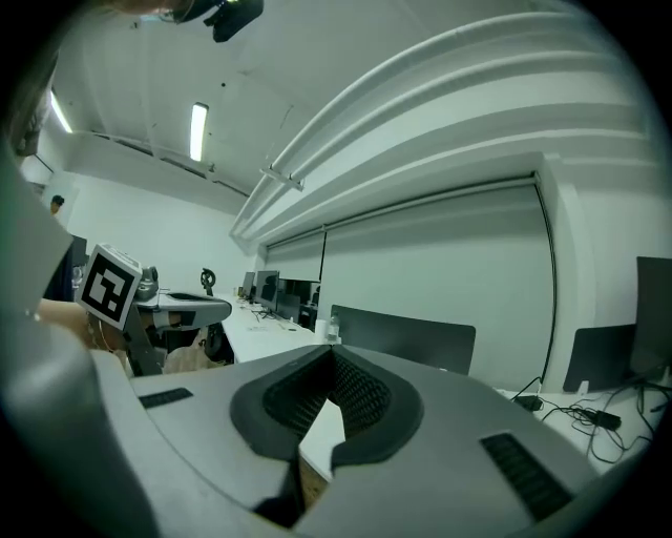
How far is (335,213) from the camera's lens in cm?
144.2

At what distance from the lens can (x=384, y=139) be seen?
0.894 m

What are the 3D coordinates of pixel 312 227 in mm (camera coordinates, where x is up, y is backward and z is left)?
(478, -1827, 275)

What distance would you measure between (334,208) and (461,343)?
1283 millimetres

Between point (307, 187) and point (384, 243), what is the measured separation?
1027 millimetres

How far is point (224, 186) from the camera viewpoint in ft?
10.403

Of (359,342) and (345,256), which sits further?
(345,256)

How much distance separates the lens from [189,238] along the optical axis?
261.6cm

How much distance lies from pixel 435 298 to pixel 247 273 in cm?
272.0

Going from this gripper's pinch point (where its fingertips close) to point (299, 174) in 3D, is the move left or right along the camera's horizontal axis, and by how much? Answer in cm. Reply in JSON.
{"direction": "left", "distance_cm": 30.1}

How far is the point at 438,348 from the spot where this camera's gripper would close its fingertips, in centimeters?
68.6

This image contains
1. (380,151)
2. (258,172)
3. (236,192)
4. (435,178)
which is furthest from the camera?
(236,192)

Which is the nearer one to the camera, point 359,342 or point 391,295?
point 359,342

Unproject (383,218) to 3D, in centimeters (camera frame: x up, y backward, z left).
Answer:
(39.7, -120.0, -38.1)

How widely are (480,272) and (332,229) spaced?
1.335 m

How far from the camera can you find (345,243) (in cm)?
146.0

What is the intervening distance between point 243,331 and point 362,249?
3.589 feet

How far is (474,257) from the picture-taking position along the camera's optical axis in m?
0.708

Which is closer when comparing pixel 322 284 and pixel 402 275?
pixel 402 275

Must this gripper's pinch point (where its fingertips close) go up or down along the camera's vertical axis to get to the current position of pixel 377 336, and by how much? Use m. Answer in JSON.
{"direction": "down", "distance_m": 0.303}

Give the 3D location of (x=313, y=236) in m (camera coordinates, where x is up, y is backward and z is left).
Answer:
(0.377, -1.890, 0.270)

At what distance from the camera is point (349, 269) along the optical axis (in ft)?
4.513

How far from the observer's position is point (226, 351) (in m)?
1.184

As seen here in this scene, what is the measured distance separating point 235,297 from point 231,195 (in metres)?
2.602

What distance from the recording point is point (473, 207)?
733 millimetres

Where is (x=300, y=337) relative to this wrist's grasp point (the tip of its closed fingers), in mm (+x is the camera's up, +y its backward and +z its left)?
(-422, -911, 230)

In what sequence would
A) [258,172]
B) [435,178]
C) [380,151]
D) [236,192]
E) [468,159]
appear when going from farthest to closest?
[236,192] > [258,172] > [380,151] > [435,178] > [468,159]
